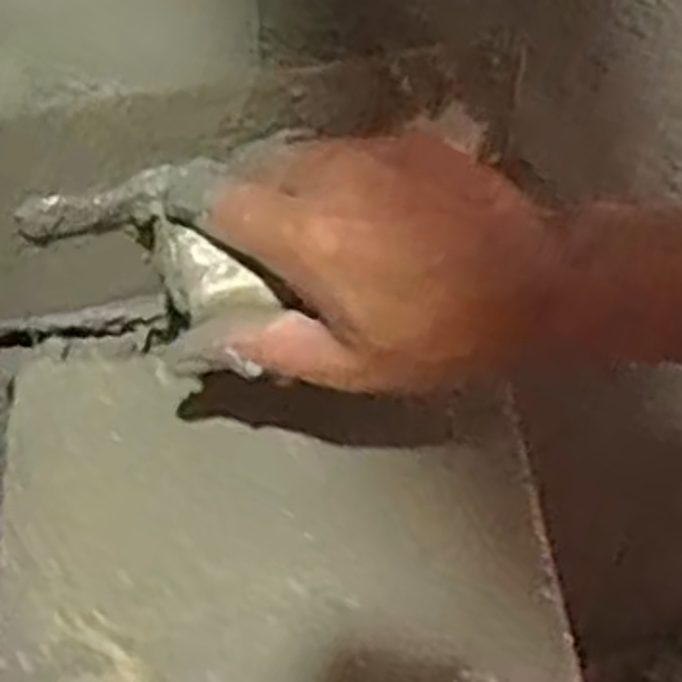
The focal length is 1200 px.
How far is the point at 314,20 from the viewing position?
1.603ft

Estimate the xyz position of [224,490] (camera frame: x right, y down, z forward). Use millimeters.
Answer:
(-47, 60, 480)

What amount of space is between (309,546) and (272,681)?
0.185 feet

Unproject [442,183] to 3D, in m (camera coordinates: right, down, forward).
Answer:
(0.036, -0.055, 0.424)

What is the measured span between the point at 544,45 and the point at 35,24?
21.7 centimetres

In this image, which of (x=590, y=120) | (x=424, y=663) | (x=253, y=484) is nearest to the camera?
(x=424, y=663)

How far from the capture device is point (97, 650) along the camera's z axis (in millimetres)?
433

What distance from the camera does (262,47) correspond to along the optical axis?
488 millimetres

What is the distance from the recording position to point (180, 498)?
0.477m

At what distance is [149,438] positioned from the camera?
0.497 metres

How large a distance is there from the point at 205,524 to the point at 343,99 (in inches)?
6.96

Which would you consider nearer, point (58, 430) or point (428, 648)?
point (428, 648)

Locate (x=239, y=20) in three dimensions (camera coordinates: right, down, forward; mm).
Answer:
(-41, -130, 483)

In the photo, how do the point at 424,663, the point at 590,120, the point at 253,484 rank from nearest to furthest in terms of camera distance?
the point at 424,663
the point at 253,484
the point at 590,120

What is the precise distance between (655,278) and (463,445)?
0.146m

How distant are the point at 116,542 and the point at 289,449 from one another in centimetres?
8.2

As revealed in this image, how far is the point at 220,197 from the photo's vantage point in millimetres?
431

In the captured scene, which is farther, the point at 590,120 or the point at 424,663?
the point at 590,120

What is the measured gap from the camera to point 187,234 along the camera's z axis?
1.478ft

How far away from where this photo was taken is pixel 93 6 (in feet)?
1.536

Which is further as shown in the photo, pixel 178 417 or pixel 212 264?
pixel 178 417

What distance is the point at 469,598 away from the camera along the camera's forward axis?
46.3 centimetres

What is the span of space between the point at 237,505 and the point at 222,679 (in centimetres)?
7.2
